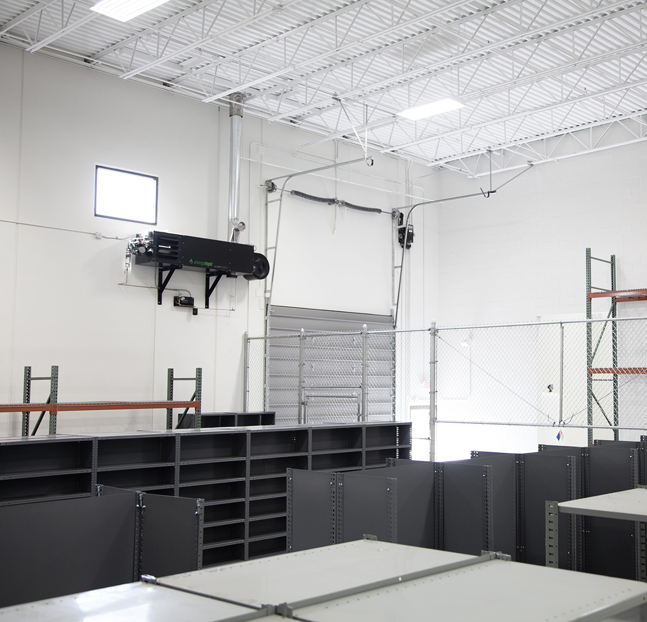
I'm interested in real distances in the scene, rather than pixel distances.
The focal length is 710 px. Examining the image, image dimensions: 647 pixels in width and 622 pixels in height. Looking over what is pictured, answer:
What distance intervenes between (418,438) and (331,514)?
5.62m

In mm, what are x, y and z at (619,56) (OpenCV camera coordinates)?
(3574, -3081, 8609)

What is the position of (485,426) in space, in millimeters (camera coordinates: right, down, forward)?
(2890, 2053, 12680)

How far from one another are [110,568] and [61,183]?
19.9ft

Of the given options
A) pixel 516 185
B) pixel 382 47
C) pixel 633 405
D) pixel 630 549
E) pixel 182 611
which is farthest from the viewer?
pixel 516 185

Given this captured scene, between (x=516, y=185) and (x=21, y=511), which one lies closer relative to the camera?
(x=21, y=511)

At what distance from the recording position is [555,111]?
11188 millimetres

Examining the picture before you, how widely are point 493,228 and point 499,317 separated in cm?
163

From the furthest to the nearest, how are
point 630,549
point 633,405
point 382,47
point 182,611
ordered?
point 633,405, point 382,47, point 630,549, point 182,611

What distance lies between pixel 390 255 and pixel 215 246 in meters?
4.23

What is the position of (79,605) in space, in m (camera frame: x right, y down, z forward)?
(-0.79, 0.95, 2.30)

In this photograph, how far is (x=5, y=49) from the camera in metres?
8.57

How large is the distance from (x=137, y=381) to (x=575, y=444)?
7.04m

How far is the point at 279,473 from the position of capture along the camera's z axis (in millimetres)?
8117

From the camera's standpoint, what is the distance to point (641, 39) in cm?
839

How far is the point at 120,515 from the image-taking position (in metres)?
4.26

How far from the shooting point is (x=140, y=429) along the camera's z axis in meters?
9.39

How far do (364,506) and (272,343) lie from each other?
20.3 feet

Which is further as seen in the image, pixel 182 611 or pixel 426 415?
pixel 426 415

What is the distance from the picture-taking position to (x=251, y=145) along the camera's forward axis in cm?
1103

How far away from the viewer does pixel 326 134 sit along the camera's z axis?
477 inches

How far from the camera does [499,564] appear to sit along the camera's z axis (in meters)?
2.94

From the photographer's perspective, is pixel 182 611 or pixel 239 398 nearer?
pixel 182 611
